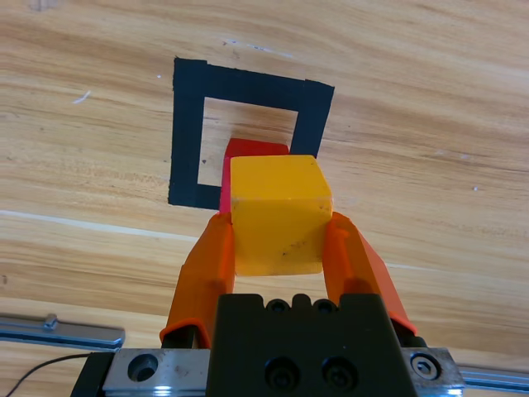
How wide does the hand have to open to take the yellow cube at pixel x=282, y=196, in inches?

1.6 in

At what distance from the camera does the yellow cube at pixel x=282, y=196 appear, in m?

0.128 m

